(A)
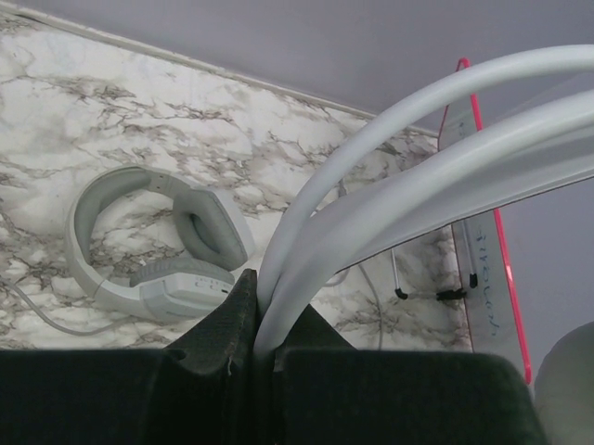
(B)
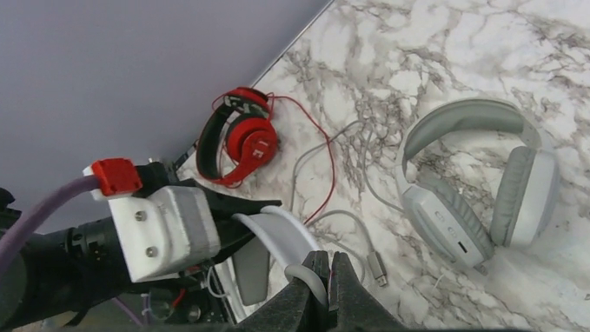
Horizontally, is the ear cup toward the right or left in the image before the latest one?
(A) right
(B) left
B
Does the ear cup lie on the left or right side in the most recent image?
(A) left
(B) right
B
